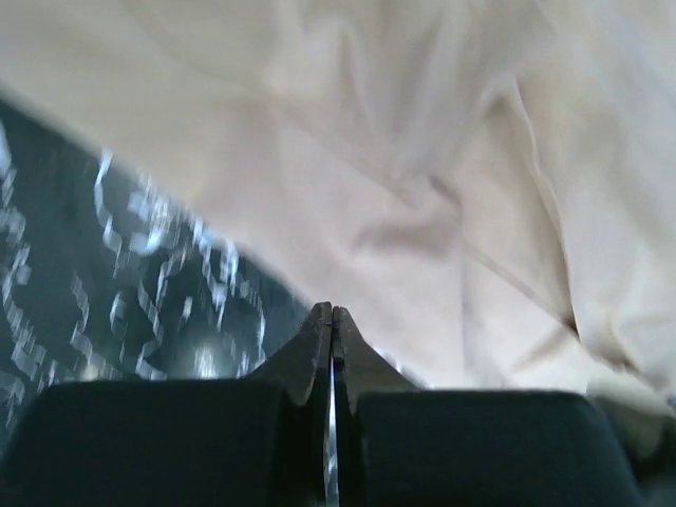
In camera coordinates, the spot at pixel (496, 67) has a depth of 0.205 m.
In camera coordinates, the spot at pixel (157, 284) has a depth of 0.232 m.
As for the spot at pixel (219, 148) and the spot at pixel (276, 243), the farther away is the spot at pixel (276, 243).
The distance from the camera to the spot at pixel (167, 62) is 0.176 m.
From the look of it, the spot at pixel (507, 56) is 0.204 m from the camera.
